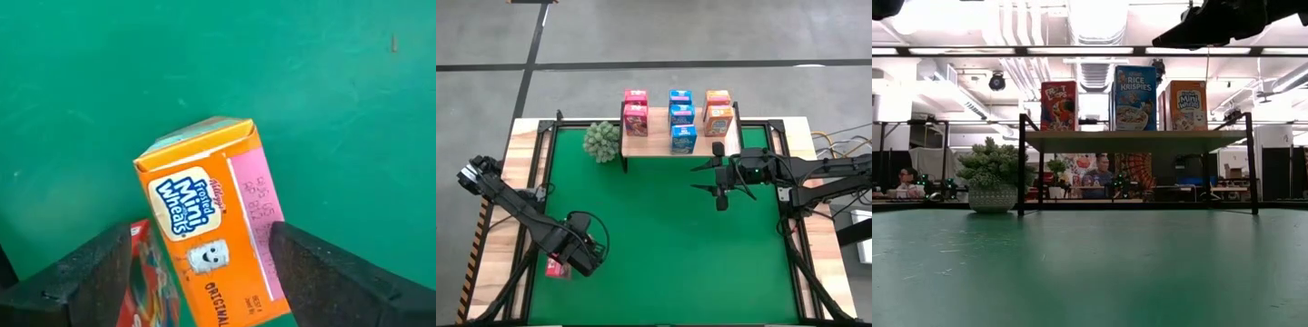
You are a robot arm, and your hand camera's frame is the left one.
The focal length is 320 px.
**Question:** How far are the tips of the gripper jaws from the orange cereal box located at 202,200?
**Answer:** 1.5 cm.

